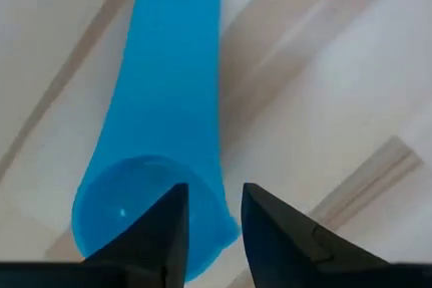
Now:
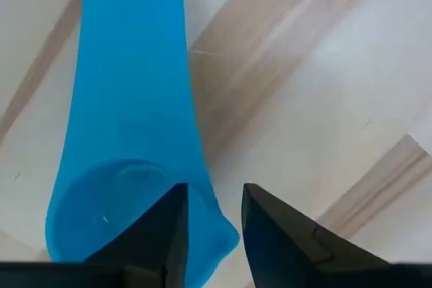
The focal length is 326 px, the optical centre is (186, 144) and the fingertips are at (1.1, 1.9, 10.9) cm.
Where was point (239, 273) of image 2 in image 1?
[239, 259]
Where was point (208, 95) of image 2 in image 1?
[225, 88]
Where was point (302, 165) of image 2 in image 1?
[301, 160]
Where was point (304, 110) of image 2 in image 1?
[307, 108]
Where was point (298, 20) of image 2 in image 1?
[307, 27]
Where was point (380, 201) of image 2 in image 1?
[369, 194]
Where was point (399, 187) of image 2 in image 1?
[387, 181]
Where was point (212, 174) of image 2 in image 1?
[223, 166]
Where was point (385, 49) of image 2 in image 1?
[381, 56]
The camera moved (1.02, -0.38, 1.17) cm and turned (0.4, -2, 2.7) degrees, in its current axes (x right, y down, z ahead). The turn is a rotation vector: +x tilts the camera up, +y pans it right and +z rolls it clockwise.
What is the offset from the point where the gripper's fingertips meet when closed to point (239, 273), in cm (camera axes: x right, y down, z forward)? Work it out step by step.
In image 1: (239, 259)
Lens distortion: small
Without the rotation = (239, 259) rotated by (-0.4, 2, -2.7) degrees = (256, 259)
Disparity in x = 256 − 239 = 17 px
Pixels from centre = 256 − 186 = 70 px
Depth = (focal length × move right − pixels from centre × move ahead) ÷ disparity = (326 × 1.02 − 70 × 1.17) ÷ 17 = (332.52 − 81.9) ÷ 17 = 250.62 ÷ 17 = 14.7 cm
Right of the camera = (x − centre x) × depth ÷ focal length = (239 − 186) × 14.7 ÷ 326 = 2.4 cm
Down from the camera = (y − centre y) × depth ÷ focal length = (273 − 144) × 14.7 ÷ 326 = 5.8 cm
From the fingertips = (right, down, depth) − fingertips = (2.4, 5.8, 14.7) − (1.1, 1.9, 10.9) = (1.3, 3.9, 3.8) cm
Between the fingers? no
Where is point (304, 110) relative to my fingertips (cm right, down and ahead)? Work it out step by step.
In image 1: (307, 108)
Lens distortion: small
Without the rotation = (307, 108) rotated by (-0.4, 2, -2.7) degrees = (318, 104)
Disparity in x = 318 − 304 = 14 px
Pixels from centre = 318 − 186 = 132 px
Depth = (focal length × move right − pixels from centre × move ahead) ÷ disparity = (326 × 1.02 − 132 × 1.17) ÷ 14 = (332.52 − 154.44) ÷ 14 = 178.08 ÷ 14 = 12.7 cm
Right of the camera = (x − centre x) × depth ÷ focal length = (304 − 186) × 12.7 ÷ 326 = 4.6 cm
Down from the camera = (y − centre y) × depth ÷ focal length = (110 − 144) × 12.7 ÷ 326 = -1.3 cm
From the fingertips = (right, down, depth) − fingertips = (4.6, -1.3, 12.7) − (1.1, 1.9, 10.9) = (3.5, -3.2, 1.8) cm
Between the fingers? no
